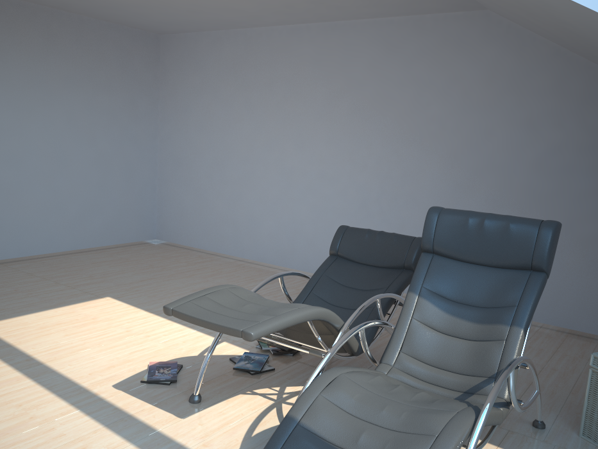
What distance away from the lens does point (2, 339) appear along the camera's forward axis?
4.22 metres

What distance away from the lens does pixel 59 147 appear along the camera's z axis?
272 inches

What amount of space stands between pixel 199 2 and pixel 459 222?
12.9ft

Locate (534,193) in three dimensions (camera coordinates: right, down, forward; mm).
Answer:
(2199, -290, 5309)

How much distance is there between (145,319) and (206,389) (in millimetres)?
1493

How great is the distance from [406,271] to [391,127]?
2.44m

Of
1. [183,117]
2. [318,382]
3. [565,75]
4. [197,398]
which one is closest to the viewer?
[318,382]

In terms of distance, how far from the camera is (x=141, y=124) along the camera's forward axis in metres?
7.89

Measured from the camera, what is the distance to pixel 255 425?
318cm

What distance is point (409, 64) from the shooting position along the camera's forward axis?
19.4ft

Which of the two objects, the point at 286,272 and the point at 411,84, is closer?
the point at 286,272

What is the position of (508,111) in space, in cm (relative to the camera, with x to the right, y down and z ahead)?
(198, -106, 538)

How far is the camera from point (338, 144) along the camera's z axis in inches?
255

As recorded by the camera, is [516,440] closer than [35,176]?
Yes

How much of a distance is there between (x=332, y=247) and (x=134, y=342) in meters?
1.68

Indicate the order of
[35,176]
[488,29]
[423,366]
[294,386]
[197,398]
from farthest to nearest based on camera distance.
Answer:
[35,176]
[488,29]
[294,386]
[197,398]
[423,366]

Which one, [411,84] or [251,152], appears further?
[251,152]

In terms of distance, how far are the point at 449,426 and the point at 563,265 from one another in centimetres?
356

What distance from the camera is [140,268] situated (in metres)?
6.69

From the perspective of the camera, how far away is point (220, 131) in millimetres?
7474

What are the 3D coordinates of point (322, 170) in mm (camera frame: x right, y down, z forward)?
(269, -630, 6625)

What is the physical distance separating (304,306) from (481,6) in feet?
12.2

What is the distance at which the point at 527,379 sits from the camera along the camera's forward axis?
4.09 m
